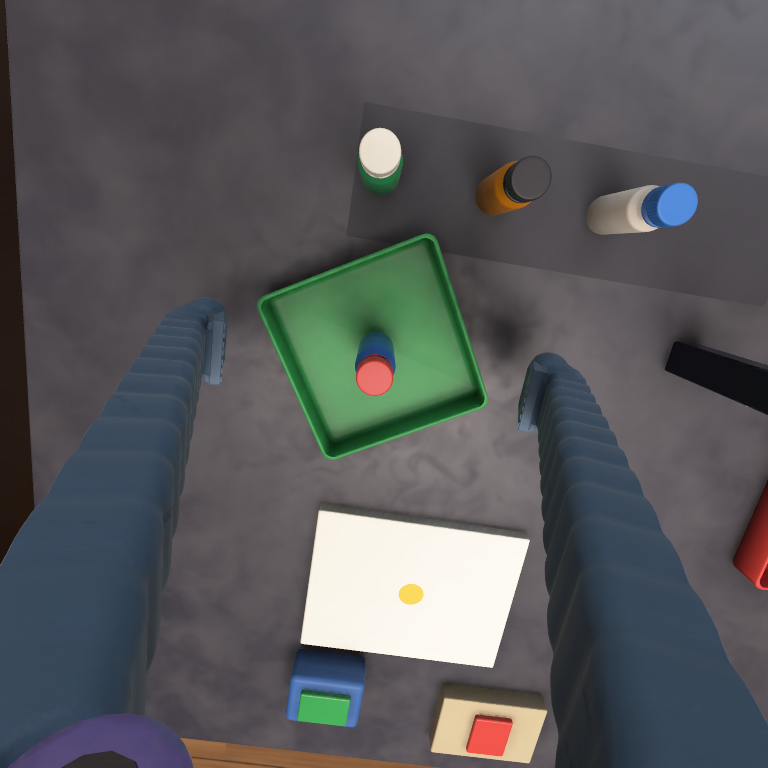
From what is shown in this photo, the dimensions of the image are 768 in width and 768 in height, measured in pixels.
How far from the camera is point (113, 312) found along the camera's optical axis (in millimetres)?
346

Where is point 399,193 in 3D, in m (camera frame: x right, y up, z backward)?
(0.011, 0.133, -0.324)

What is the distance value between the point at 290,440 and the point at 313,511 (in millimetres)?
67

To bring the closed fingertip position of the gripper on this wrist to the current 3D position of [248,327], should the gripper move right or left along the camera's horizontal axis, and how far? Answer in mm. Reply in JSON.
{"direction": "left", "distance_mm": 98}

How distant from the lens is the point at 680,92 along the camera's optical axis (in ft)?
1.006

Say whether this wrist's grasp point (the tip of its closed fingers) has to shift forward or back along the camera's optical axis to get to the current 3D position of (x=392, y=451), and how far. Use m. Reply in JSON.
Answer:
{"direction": "forward", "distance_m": 0.077}

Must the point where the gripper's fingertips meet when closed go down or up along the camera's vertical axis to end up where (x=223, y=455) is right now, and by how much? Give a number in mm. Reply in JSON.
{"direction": "down", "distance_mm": 74}

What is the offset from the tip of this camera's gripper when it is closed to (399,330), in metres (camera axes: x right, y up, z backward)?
(0.016, 0.025, -0.045)

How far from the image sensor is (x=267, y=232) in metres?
0.331

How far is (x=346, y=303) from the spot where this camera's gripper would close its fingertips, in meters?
0.064

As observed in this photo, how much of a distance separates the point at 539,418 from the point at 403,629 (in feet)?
0.863

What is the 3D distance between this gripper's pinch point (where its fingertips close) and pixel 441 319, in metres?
0.072

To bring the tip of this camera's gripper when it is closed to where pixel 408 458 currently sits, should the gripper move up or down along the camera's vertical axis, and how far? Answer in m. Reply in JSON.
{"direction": "down", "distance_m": 0.077}

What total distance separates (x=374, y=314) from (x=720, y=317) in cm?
26.1

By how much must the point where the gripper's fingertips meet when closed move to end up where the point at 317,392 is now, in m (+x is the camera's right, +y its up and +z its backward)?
(-0.047, -0.022, -0.059)

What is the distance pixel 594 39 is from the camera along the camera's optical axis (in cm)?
29.8

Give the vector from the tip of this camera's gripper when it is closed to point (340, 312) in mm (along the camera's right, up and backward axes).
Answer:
(-28, 38, -41)

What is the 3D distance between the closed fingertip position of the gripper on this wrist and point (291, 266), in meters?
0.101

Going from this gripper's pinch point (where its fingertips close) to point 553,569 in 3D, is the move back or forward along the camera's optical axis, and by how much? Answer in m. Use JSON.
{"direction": "back", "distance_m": 0.176}

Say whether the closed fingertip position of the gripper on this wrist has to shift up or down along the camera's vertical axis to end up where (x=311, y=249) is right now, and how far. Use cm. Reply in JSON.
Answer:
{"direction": "up", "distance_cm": 8.2}
